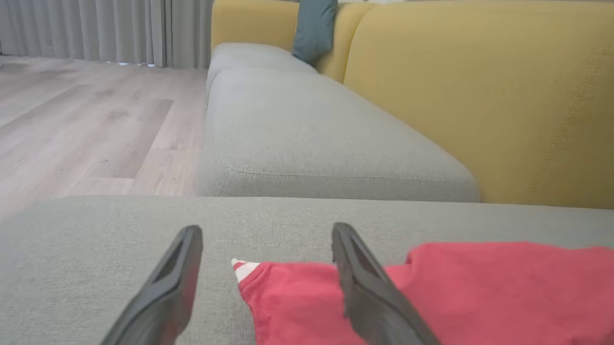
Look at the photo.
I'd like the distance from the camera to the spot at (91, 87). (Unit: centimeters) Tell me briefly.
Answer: The camera is separated from the spot at (91, 87) by 227.2 cm.
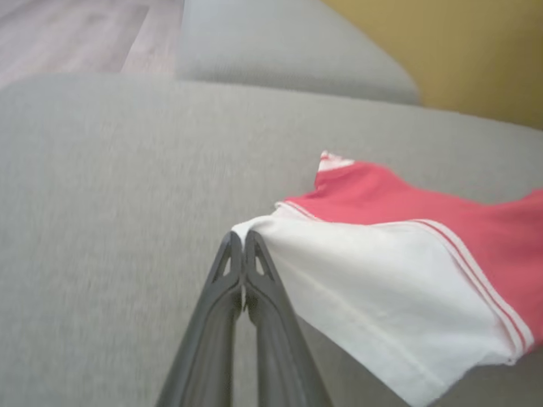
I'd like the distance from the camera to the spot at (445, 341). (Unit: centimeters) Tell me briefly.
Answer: The camera is separated from the spot at (445, 341) by 13.1 cm.
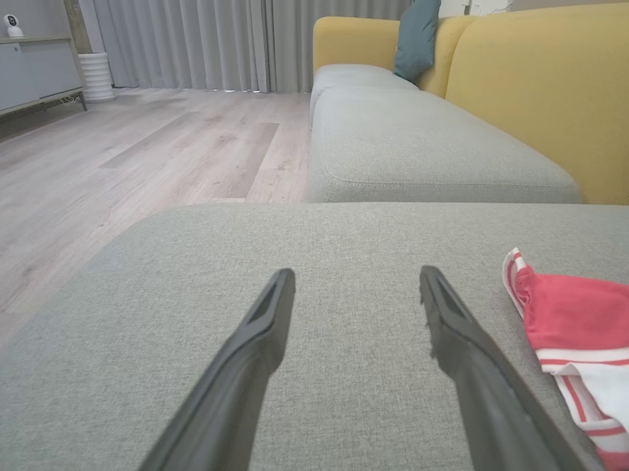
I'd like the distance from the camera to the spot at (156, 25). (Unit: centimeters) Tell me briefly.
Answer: The camera is separated from the spot at (156, 25) by 329.0 cm.
